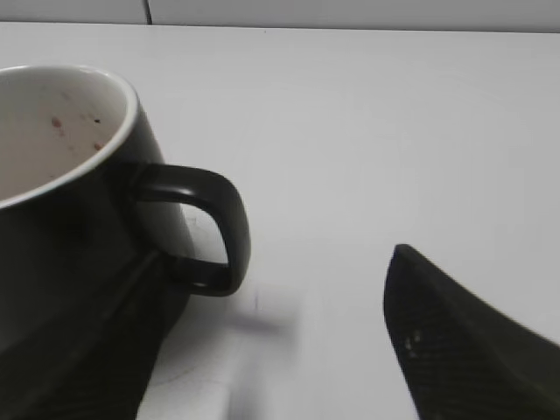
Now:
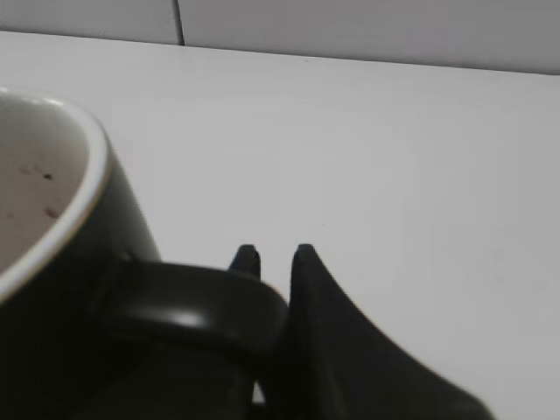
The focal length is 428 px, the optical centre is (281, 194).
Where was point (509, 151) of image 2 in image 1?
[419, 93]
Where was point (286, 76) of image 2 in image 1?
[246, 46]
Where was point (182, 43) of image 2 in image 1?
[149, 22]
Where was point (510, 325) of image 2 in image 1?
[415, 200]
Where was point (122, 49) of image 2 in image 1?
[98, 31]
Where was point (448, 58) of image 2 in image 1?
[375, 24]
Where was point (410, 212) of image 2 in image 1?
[350, 139]
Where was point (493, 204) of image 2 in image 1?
[406, 129]
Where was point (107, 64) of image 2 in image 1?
[89, 44]
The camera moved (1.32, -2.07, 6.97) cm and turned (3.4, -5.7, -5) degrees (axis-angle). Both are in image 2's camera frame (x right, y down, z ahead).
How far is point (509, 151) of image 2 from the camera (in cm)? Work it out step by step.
Match in image 1: (419, 93)
Lens distortion: small
With the camera's turn undone = (419, 93) rotated by (-3.4, 5.7, 5) degrees = (473, 131)
Parallax in x = 473 − 509 = -36 px
Pixels from centre = 473 − 281 = 192 px
Depth = (focal length × move right − pixels from centre × move ahead) / parallax = (428 × 1.32 − 192 × 6.97) / (-36) = (564.96 − 1338.24) / (-36) = -773.28 / (-36) = 21.5 cm
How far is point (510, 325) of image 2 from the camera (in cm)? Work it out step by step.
Match in image 1: (415, 200)
Lens distortion: small
With the camera's turn undone = (415, 200) rotated by (-3.4, 5.7, 5) degrees = (462, 240)
Parallax in y = 240 − 325 = -85 px
Pixels from centre = 240 − 194 = 46 px
Depth = (focal length × move down − pixels from centre × move ahead) / parallax = (428 × (-2.07) − 46 × 6.97) / (-85) = (-885.96 − 320.62) / (-85) = -1206.58 / (-85) = 14.2 cm
